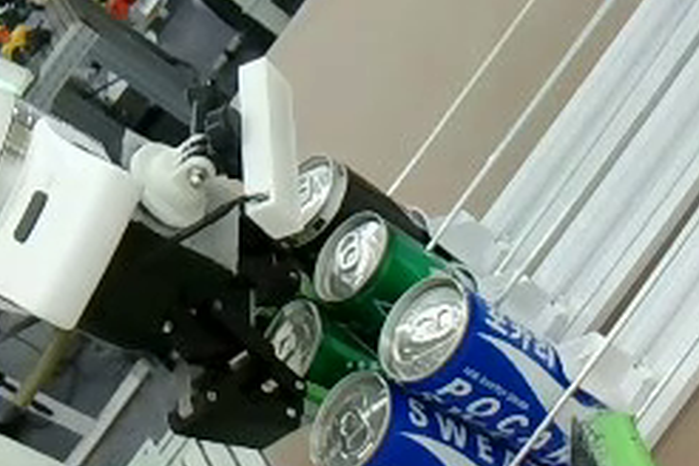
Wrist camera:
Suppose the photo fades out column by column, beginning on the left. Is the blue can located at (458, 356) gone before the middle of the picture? No.
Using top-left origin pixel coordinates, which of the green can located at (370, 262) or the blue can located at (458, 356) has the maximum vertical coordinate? The blue can.
